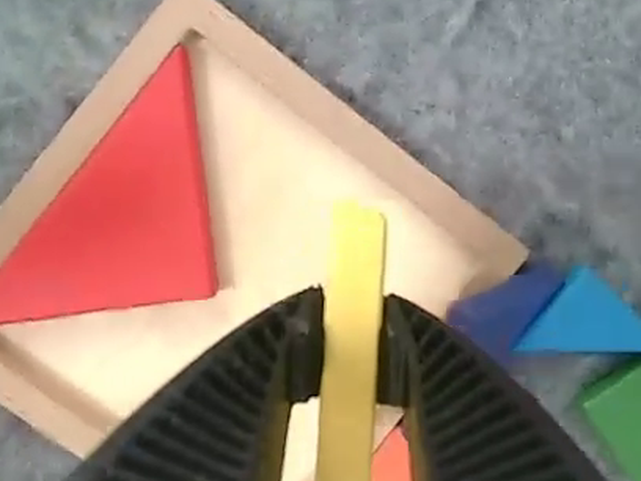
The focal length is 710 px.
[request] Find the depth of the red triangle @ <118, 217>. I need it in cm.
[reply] 20.0 centimetres
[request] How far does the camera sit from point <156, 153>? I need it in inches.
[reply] 7.9 inches
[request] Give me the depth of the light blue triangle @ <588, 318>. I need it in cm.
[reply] 20.4 centimetres
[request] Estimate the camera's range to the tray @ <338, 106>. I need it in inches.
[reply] 7.9 inches
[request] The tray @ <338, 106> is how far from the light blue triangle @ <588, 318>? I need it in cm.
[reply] 9.5 centimetres
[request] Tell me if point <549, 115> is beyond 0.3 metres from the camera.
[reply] no
